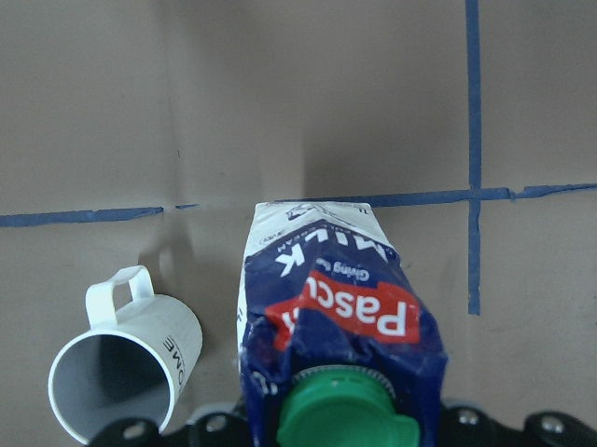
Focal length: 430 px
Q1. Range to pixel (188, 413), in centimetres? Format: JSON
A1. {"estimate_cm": 38.1}

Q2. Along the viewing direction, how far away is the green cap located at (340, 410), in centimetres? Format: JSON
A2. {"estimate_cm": 11.1}

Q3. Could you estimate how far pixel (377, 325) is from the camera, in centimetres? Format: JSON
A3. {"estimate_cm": 12.7}

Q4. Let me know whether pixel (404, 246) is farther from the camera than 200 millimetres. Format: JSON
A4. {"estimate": true}

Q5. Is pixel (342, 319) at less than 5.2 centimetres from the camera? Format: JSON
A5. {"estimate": false}

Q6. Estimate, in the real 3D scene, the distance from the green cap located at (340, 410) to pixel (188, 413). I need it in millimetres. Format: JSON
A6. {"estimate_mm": 314}

